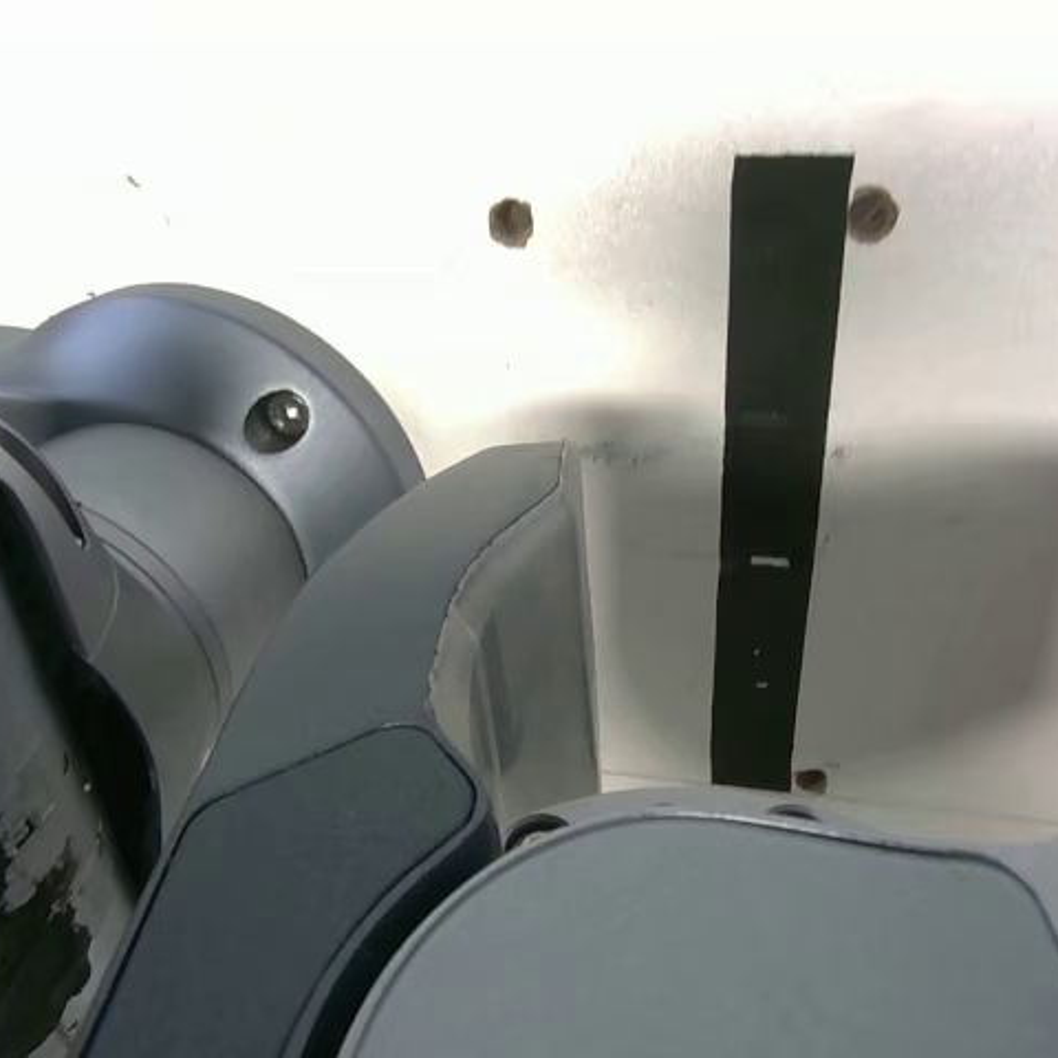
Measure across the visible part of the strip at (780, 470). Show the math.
Real size ≈ 2.0 cm
Endpoints: (723, 465), (824, 475)
Size in pixels = √((824 - 723)² + (475 - 465)²) = 101 px
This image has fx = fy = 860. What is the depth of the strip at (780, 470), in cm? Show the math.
Distance from the camera = focal length · real size / size in pixels = 860 · 2.0 / 101 = 17.0 cm
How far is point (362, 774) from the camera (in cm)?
7.2
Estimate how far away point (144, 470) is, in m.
0.167
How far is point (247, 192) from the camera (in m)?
0.167
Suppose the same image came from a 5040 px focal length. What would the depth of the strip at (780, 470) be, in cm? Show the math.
Distance from the camera = focal length · real size / size in pixels = 5040 · 2.0 / 101 = 99.8 cm
